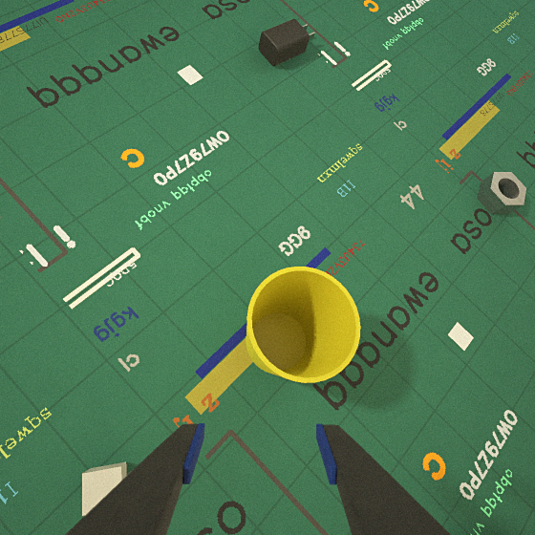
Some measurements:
| wrist-cam gripper alignment to the charger | right: 0.9 inches, up: 10.7 inches |
| closest to claw, the nut or the cup | the cup |
| the block left/right of gripper | left |
